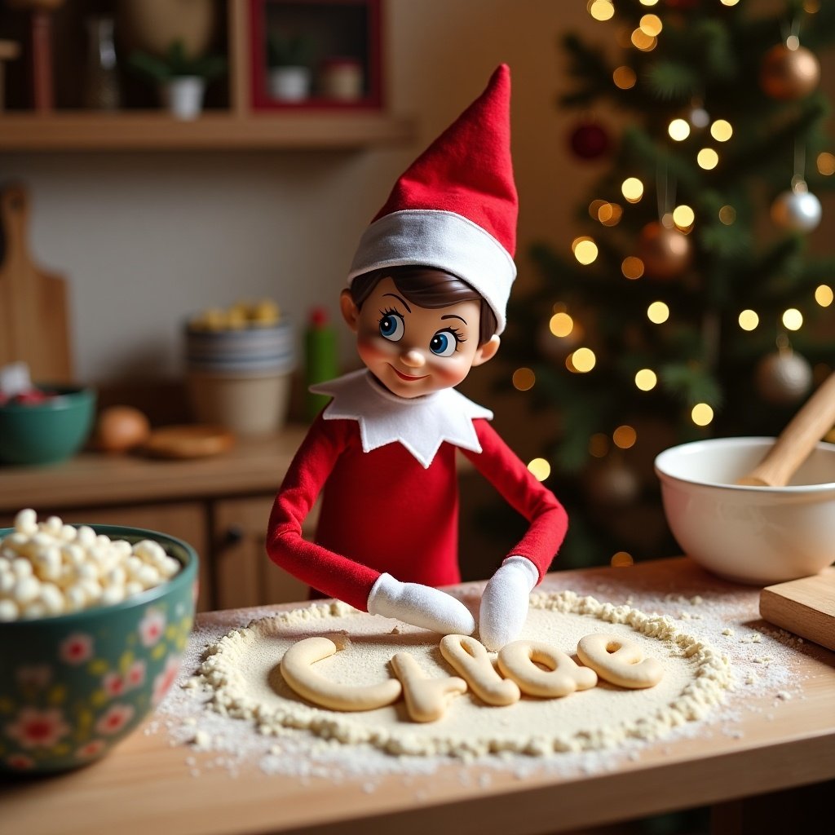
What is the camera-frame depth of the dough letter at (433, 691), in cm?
79.2
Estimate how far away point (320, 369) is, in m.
2.186
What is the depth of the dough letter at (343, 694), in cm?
79.7
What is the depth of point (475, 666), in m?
0.827
